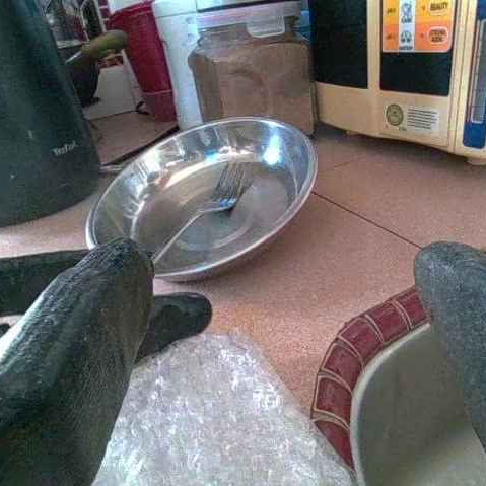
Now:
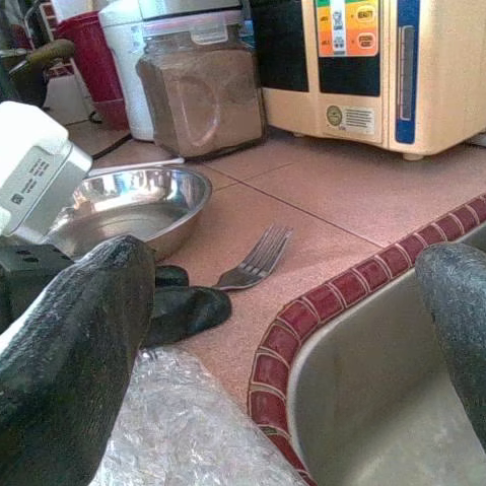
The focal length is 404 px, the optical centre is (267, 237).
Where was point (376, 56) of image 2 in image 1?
[448, 52]
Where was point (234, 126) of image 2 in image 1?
[286, 122]
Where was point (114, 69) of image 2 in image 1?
[163, 60]
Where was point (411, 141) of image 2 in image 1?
[481, 145]
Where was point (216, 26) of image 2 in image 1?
[273, 18]
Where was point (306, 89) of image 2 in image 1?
[365, 86]
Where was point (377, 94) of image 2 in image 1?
[446, 94]
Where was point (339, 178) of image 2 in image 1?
[397, 181]
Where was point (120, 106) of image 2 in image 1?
[168, 97]
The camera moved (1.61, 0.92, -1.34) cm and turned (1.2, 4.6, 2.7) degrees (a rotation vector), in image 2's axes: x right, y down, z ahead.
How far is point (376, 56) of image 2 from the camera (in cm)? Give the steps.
Match in image 1: (448, 52)
Lens distortion: small
With the camera's turn undone = (448, 52) rotated by (-1.2, -4.6, -2.7) degrees = (401, 60)
Shift in x = 401 - 376 = 25 px
Pixels from centre = 401 - 267 = 134 px
Depth = (focal length · move right - pixels from centre · move ahead) / shift = (404 · 1.61 - 134 · (-1.34)) / 25 = (650.44 - (-179.56)) / 25 = 830 / 25 = 33.2 cm
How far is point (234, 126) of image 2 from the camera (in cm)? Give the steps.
Match in image 1: (286, 122)
Lens distortion: small
With the camera's turn undone = (286, 122) rotated by (-1.2, -4.6, -2.7) degrees = (248, 131)
Shift in x = 248 - 234 = 14 px
Pixels from centre = 248 - 267 = -19 px
Depth = (focal length · move right - pixels from centre · move ahead) / shift = (404 · 1.61 - (-19) · (-1.34)) / 14 = (650.44 - 25.46) / 14 = 624.98 / 14 = 44.6 cm
